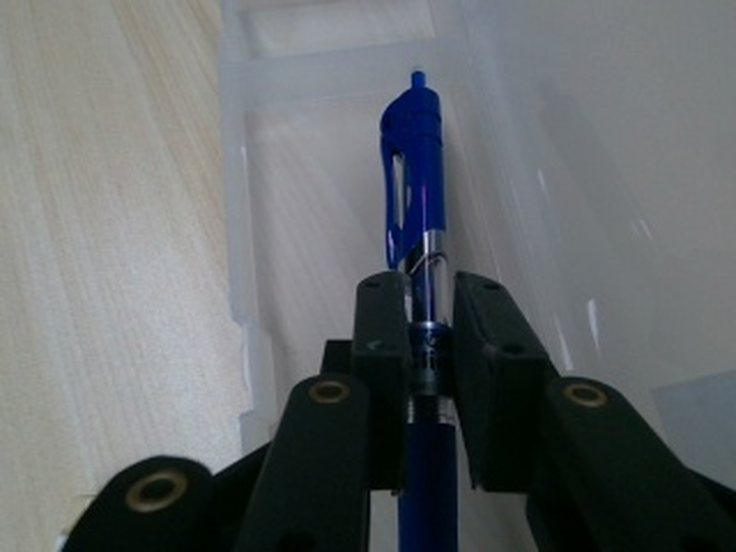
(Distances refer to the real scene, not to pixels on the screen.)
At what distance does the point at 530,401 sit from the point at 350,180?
0.318ft

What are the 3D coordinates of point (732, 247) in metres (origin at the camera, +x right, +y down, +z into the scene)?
(0.105, -0.008, 0.141)

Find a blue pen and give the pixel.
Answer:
[415,162]

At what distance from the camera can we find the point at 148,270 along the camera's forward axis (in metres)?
0.14

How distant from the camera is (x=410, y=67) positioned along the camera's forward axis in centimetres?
16.4

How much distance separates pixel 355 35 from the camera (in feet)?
0.55

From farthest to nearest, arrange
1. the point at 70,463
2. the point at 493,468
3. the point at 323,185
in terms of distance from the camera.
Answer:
1. the point at 323,185
2. the point at 70,463
3. the point at 493,468

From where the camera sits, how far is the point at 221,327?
136 millimetres

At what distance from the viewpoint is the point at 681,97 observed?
15.8 cm

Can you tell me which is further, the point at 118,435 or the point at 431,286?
the point at 118,435

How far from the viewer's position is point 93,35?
0.559ft

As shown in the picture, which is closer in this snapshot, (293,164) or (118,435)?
(118,435)

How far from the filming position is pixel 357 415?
64mm

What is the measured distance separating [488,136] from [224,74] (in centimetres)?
8.8

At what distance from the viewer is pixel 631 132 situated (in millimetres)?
154

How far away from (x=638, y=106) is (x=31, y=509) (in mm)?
205

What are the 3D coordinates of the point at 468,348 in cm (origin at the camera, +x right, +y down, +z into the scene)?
(1.7, 1.2, 8.3)

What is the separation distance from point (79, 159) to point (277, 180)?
0.06 meters

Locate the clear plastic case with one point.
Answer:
(626, 173)
